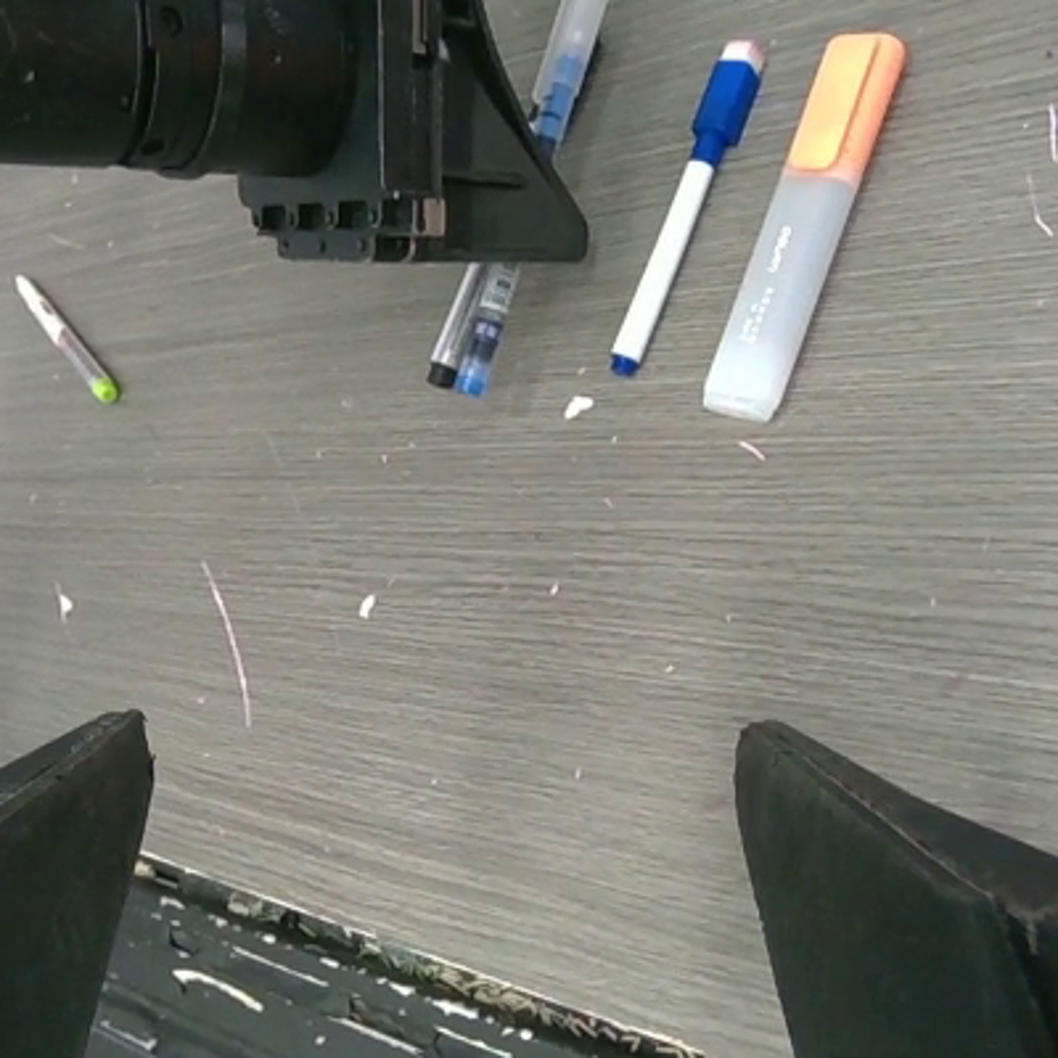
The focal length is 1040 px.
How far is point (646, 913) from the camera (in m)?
0.307
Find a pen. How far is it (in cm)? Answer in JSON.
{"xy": [728, 96], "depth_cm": 32.6}
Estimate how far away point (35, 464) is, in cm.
53.7
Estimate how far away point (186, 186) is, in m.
0.503
